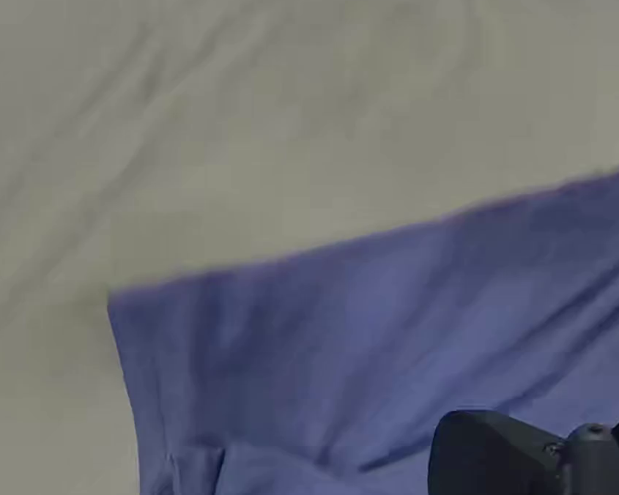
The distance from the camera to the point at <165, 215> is 24.3 cm.
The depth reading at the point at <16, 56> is 30.0 cm.
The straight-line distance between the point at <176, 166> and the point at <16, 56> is 23.0 cm.
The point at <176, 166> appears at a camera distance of 26.3 cm.
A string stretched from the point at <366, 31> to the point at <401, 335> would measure 30.1 cm.
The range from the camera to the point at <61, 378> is 18.6 cm.
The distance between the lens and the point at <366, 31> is 38.1 cm.
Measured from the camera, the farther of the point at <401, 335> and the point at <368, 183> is the point at <368, 183>.
